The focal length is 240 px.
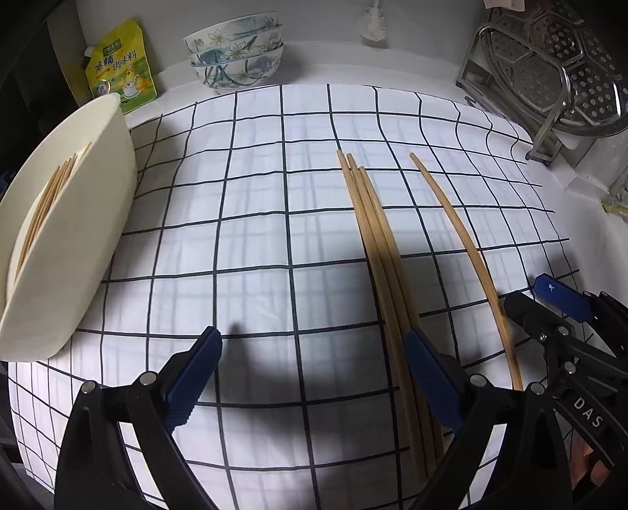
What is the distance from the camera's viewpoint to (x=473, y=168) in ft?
0.622

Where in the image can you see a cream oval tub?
(74,235)

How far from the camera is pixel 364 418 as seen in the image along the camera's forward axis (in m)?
0.107

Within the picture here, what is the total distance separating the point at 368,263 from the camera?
0.144 meters

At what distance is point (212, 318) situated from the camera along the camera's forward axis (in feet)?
0.418

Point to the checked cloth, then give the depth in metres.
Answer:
(255,195), 0.164 metres

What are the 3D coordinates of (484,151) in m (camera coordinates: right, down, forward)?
(0.198, -0.130, 0.205)

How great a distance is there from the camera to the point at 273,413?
0.107 metres

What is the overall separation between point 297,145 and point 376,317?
5.96 inches

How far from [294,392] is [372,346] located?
1.90 inches

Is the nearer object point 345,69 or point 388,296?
point 388,296

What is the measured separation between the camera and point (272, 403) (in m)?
0.109

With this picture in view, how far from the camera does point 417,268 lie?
0.471 feet

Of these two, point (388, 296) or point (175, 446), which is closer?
point (175, 446)

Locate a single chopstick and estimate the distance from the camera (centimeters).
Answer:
(460, 231), 15.7 centimeters

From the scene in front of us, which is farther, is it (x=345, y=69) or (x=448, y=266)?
(x=345, y=69)

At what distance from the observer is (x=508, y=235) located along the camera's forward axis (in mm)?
157

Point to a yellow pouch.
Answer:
(119, 66)

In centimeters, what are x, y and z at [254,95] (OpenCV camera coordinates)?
(-6.0, -17.0, 19.4)

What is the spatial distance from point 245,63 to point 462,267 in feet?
0.927

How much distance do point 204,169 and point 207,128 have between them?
5.8cm
